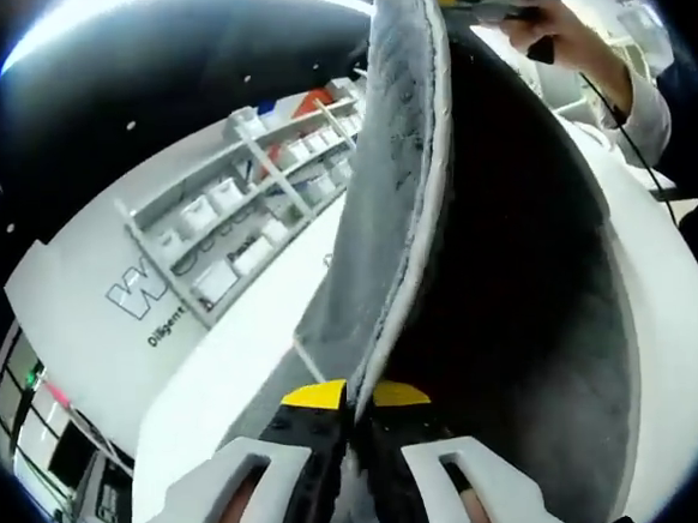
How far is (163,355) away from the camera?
6.234ft

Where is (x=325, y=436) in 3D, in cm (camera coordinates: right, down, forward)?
(-0.7, 5.3, 6.3)

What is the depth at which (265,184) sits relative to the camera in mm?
2459

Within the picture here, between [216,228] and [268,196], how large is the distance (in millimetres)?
848

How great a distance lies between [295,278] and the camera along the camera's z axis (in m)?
0.61

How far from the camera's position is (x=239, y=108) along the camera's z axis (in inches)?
119.48

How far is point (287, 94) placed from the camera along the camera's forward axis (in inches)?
145.80

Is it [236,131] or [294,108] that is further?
[294,108]

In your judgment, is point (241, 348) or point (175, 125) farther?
point (175, 125)

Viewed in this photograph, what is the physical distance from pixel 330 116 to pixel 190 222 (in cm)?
262.2

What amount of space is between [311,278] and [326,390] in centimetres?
43.4

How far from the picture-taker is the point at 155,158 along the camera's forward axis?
223.6cm

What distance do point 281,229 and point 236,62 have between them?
2233 mm

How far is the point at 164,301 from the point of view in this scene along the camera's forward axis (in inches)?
81.35

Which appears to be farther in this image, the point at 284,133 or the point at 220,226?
the point at 284,133

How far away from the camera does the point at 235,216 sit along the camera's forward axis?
9.167ft

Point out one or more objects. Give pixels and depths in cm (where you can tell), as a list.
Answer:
- towel (527, 278)
- white shelf rack (252, 196): 231.5 cm
- white table (252, 365): 35.9 cm

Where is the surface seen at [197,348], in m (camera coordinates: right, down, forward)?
(-0.569, 0.323, 0.784)
